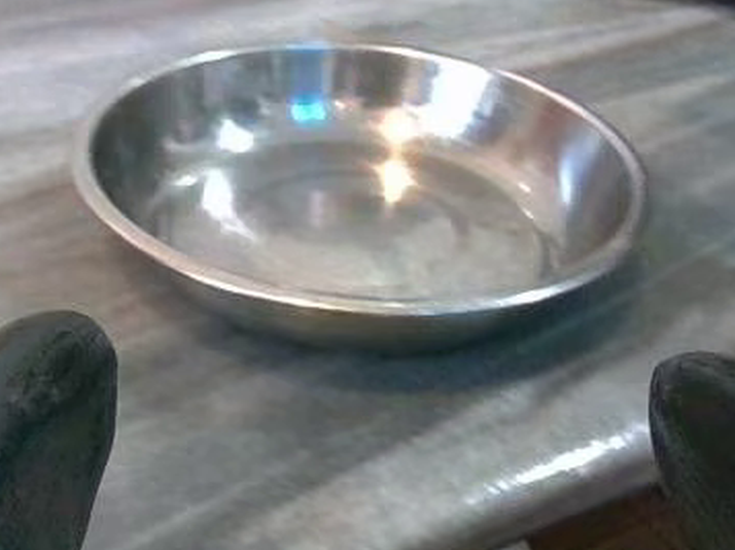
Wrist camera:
distance from the surface at (472, 394) to the surface at (707, 291) is roughly 8.9 centimeters
distance from the surface at (602, 410) to the surface at (357, 283) is roughly 7.5 centimeters
distance from the surface at (733, 114) to the surface at (421, 73) is roughly 14.7 centimeters
Checking the surface at (472, 394) against the surface at (421, 73), the one with less depth is the surface at (472, 394).
Of the surface at (731, 252) and the surface at (733, 114), the one farther from the camera is the surface at (733, 114).
The surface at (707, 291) appears at a camera distance of 25.0 centimeters.
Between the surface at (357, 283) and the surface at (602, 410), the lens is nearest to the surface at (602, 410).
